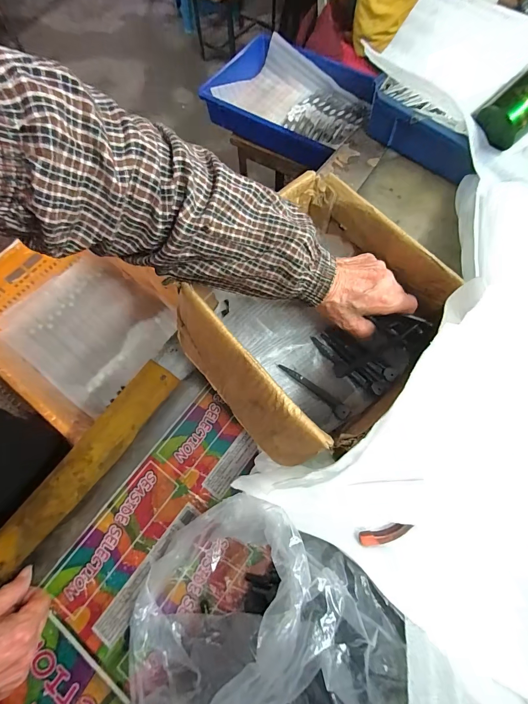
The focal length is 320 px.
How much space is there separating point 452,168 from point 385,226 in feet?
1.02

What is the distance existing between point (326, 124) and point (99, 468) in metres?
0.91

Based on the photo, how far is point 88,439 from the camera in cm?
40.7

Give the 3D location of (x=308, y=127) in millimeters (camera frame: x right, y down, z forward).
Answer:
(110, -557, 798)

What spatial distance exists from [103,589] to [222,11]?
2579 mm

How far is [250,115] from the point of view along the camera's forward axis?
0.75 metres

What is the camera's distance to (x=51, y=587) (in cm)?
35.4

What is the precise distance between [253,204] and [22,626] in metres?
0.44

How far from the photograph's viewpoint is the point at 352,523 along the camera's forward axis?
35.2 cm

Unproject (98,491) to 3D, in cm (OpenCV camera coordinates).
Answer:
(-20.0, 16.9, 38.8)

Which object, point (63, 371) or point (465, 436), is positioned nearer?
point (465, 436)

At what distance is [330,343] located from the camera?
391 mm

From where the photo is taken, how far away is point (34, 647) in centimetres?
30.0

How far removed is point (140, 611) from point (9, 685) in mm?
116

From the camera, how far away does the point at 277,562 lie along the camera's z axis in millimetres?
277

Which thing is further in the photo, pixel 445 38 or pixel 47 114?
pixel 445 38

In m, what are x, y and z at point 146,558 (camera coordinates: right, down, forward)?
(-0.132, 0.233, 0.362)

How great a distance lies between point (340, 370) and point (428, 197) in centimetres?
37.9

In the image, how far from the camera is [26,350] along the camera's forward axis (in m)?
0.77

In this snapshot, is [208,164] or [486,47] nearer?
[208,164]

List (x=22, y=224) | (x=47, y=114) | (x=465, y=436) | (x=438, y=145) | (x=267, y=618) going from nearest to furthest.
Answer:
1. (x=47, y=114)
2. (x=22, y=224)
3. (x=267, y=618)
4. (x=465, y=436)
5. (x=438, y=145)

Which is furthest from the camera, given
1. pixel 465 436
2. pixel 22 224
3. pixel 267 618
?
pixel 465 436

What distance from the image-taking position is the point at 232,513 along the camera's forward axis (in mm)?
335
